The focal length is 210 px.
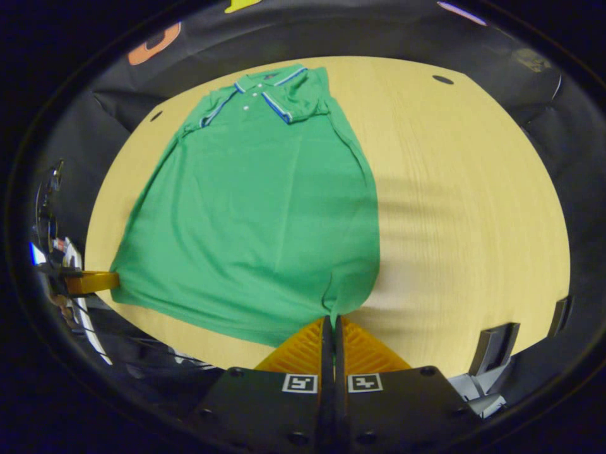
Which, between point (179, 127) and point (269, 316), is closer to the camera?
point (269, 316)

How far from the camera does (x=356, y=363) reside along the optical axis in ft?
0.254

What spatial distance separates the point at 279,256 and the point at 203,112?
381 millimetres

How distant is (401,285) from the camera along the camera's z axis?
0.170 meters

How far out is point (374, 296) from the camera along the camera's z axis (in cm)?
17.3

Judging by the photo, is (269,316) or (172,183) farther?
(172,183)

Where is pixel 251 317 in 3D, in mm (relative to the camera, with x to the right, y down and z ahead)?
(-56, 105, 186)

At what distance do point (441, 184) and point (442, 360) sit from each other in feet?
0.759

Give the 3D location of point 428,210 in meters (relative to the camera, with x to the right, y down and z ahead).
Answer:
(0.134, -0.021, 0.187)

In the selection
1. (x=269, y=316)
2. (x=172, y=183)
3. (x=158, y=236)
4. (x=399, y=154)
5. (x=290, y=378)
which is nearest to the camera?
(x=290, y=378)

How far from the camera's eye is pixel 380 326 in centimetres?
16.1

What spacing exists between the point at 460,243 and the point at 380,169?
0.431 feet

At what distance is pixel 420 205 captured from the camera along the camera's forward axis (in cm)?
19.1

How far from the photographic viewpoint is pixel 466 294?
0.485ft

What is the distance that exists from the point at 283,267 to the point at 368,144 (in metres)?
0.197

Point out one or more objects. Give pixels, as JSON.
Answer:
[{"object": "collar", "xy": [289, 74]}]

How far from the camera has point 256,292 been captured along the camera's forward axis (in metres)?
0.192

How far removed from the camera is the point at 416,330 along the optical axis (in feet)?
0.495
